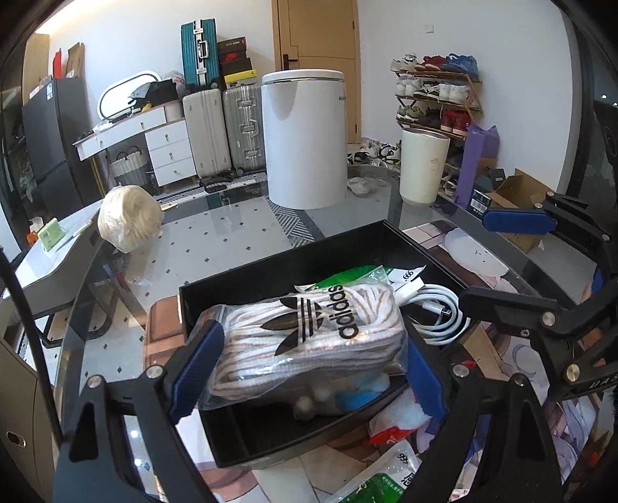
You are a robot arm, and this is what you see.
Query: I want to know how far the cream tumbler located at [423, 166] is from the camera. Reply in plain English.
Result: 32.6 cm or so.
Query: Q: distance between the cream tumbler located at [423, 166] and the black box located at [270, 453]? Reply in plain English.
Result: They're about 39.3 cm apart.
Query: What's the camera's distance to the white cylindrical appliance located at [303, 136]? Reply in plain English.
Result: Approximately 31.3 cm.
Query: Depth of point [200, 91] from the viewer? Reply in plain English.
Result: Point [200, 91] sits about 129.7 cm away.
